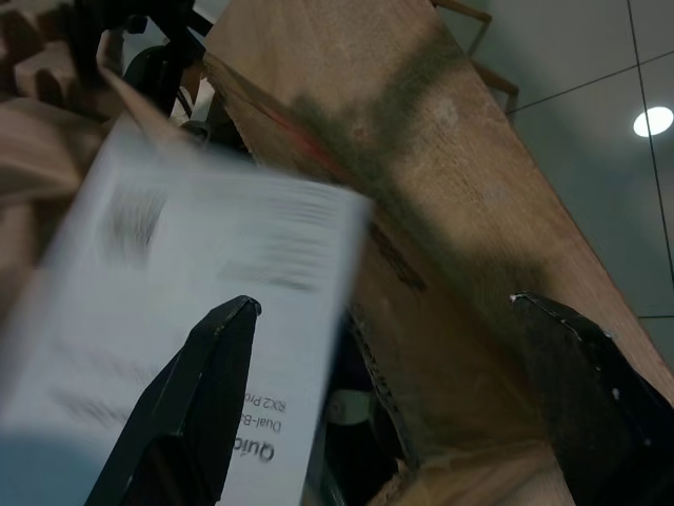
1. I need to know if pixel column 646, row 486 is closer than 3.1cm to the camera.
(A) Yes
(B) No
B
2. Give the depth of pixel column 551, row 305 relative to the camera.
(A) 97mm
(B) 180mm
A
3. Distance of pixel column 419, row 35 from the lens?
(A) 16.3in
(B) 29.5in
A
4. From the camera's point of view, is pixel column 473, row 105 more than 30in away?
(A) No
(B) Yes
A
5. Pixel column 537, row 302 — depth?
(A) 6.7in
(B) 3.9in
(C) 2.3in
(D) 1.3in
B
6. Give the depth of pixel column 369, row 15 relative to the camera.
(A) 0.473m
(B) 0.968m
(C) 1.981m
A
